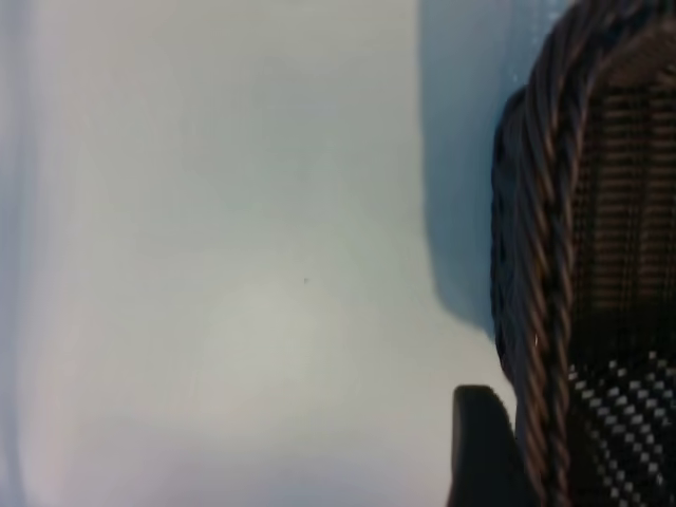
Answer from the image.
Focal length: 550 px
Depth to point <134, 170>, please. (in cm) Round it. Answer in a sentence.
The distance from the camera to point <134, 170> is 24 centimeters.
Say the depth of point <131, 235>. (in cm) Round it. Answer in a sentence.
Point <131, 235> lies at roughly 25 centimeters from the camera.
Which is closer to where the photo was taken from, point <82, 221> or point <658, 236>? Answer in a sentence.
Of point <82, 221> and point <658, 236>, the shallower in depth is point <82, 221>.
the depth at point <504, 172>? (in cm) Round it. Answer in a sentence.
Point <504, 172> appears at a camera distance of 25 centimeters.
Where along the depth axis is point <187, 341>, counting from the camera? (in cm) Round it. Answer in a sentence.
The depth of point <187, 341> is 27 centimeters.
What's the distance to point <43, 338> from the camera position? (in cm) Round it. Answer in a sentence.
Measured from the camera, point <43, 338> is 26 centimeters away.
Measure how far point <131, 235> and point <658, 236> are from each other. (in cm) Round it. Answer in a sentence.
Between point <131, 235> and point <658, 236>, the distance is 26 centimeters.
